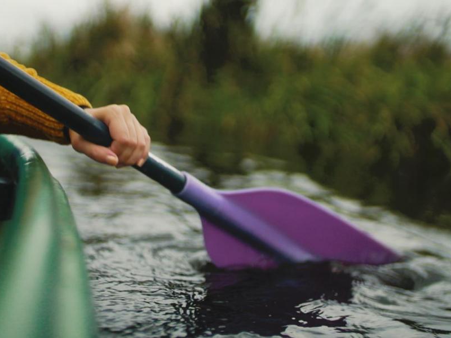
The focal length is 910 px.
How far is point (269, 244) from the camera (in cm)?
117.9
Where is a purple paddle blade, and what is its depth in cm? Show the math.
Position in the image: (276, 229)
Edge pixels: (177, 195), (398, 256)
Span in the image = sqrt((398 - 177)^2 + (256 - 195)^2) = 229 px
Actual span ≈ 30.0 cm
Depth = focal length * actual span / span in the image = 910 * 30.0 / 229 = 119.2 cm
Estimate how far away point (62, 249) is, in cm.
73.1
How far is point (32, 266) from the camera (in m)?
0.705
